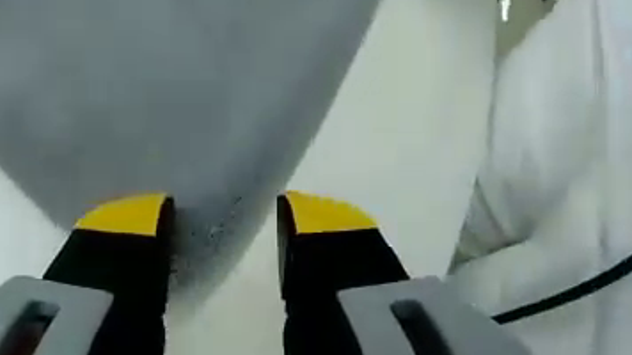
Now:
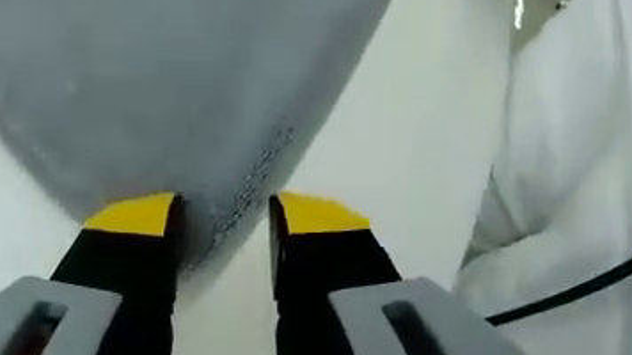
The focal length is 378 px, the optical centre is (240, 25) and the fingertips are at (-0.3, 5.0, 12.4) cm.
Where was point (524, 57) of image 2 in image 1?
[509, 66]
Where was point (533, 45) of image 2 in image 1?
[517, 52]
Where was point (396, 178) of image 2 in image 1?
[385, 189]
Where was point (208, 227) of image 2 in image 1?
[202, 239]
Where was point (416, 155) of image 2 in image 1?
[404, 166]
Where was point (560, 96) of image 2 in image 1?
[543, 106]
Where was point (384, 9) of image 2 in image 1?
[371, 20]
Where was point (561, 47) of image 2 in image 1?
[546, 55]
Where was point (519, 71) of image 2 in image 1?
[503, 82]
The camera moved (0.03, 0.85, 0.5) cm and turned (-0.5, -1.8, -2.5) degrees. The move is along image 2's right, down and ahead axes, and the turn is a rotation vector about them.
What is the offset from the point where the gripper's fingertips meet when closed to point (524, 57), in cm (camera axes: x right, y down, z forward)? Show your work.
Match in image 1: (509, 66)
Lens distortion: too large to triangulate
Estimated depth ≈ 19.9 cm
Right of the camera ≈ 19.1 cm
Down from the camera ≈ 2.2 cm
Offset = (right, down, depth) − fingertips = (19.1, 2.2, 19.9) − (-0.3, 5.0, 12.4) = (19.4, -2.8, 7.5) cm
Is that point where the fingertips would close? no
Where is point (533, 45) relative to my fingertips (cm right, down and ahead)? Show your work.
Match in image 1: (517, 52)
Lens distortion: too large to triangulate
Estimated depth ≈ 19.9 cm
Right of the camera ≈ 20.0 cm
Down from the camera ≈ 1.4 cm
Offset = (right, down, depth) − fingertips = (20.0, 1.4, 19.9) − (-0.3, 5.0, 12.4) = (20.3, -3.6, 7.5) cm
Is that point where the fingertips would close? no
